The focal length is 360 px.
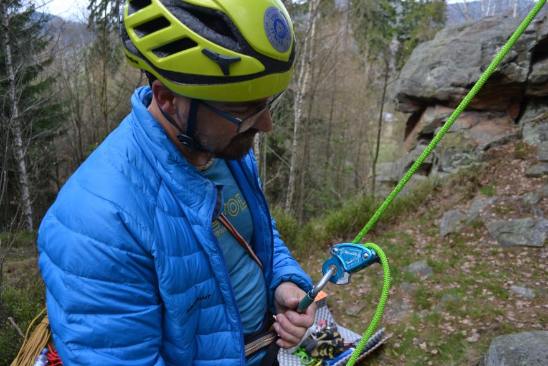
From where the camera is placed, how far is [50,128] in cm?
1338

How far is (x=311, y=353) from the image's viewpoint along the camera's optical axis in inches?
138

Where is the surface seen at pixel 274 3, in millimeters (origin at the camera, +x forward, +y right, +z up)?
(1187, 1, 595)

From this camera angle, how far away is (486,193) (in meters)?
6.85

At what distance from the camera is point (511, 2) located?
17.8m

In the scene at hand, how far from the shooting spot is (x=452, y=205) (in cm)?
711

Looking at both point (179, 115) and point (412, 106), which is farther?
point (412, 106)

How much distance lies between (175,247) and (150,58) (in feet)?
2.06

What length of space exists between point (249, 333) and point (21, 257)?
33.4 feet

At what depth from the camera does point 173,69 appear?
115cm

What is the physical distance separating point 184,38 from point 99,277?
2.49 ft

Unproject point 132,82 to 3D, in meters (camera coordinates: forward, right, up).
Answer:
(11.32, -4.49, 3.18)

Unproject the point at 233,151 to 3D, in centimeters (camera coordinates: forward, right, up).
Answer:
(129, -15, 11)

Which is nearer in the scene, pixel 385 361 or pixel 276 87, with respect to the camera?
pixel 276 87

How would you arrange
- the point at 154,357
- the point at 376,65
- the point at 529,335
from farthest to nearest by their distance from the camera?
the point at 376,65 > the point at 529,335 > the point at 154,357

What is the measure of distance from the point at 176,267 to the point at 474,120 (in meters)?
9.56

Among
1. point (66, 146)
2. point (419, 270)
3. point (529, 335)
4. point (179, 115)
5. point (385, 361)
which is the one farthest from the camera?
point (66, 146)

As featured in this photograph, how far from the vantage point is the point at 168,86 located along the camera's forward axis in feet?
3.89

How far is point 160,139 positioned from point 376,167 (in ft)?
38.9

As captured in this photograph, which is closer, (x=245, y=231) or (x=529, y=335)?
(x=245, y=231)

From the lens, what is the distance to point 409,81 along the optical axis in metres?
9.99

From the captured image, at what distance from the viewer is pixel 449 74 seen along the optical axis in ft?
30.0

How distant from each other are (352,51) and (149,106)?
2276 cm
